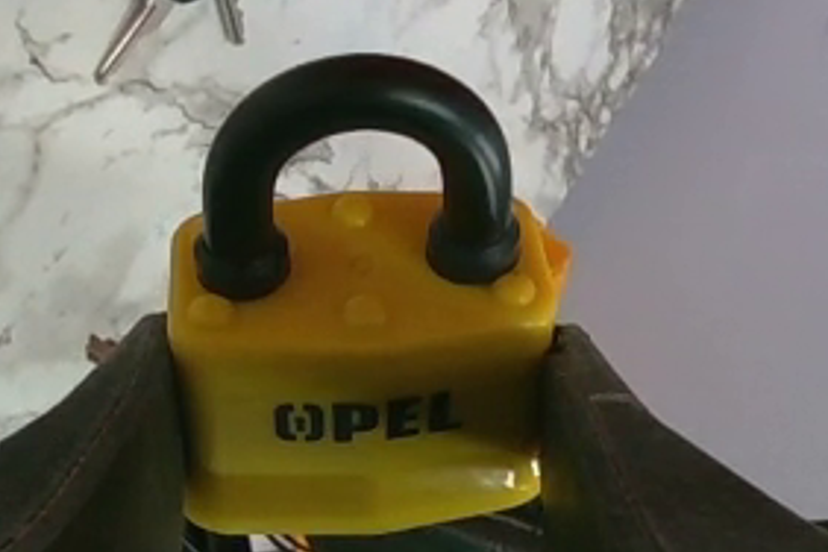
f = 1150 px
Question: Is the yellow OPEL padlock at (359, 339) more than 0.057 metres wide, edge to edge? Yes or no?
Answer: no

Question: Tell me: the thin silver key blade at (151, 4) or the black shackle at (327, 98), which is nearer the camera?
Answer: the black shackle

